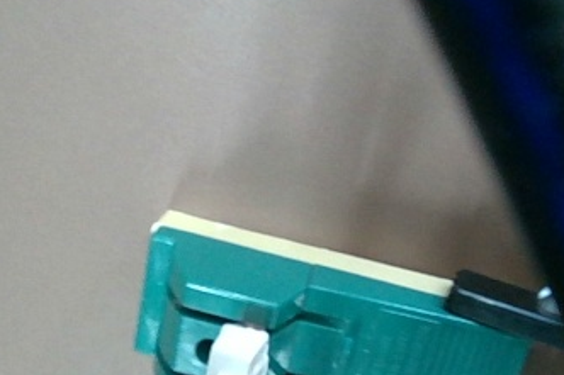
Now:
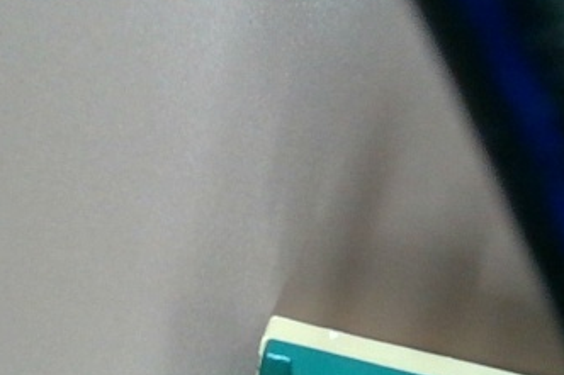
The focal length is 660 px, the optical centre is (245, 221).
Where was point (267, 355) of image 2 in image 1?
[155, 239]
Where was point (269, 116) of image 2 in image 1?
[161, 19]
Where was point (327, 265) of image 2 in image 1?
[215, 162]
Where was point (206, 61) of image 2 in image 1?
out of view
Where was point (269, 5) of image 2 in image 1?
out of view
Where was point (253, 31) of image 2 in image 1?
out of view
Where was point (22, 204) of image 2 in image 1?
out of view
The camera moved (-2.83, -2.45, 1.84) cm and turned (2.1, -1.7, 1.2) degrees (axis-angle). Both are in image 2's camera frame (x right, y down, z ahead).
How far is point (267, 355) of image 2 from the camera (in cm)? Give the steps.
In image 1: (155, 239)
Lens distortion: small
Corrected for the turn = (155, 239) rotated by (-2.1, 1.7, -1.2) degrees = (175, 265)
Disparity in x = 175 - 267 = -92 px
Pixels from centre = 175 - 245 = -70 px
Depth = (focal length * move right - pixels from centre * move ahead) / disparity = (660 * (-2.83) - (-70) * 1.84) / (-92) = (-1867.8 - (-128.8)) / (-92) = -1739 / (-92) = 18.9 cm
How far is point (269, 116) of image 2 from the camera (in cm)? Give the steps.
In image 1: (161, 19)
Lens distortion: small
Corrected for the turn = (161, 19) rotated by (-2.1, 1.7, -1.2) degrees = (178, 47)
Disparity in x = 178 - 269 = -91 px
Pixels from centre = 178 - 245 = -67 px
Depth = (focal length * move right - pixels from centre * move ahead) / disparity = (660 * (-2.83) - (-67) * 1.84) / (-91) = (-1867.8 - (-123.28)) / (-91) = -1744.52 / (-91) = 19.2 cm
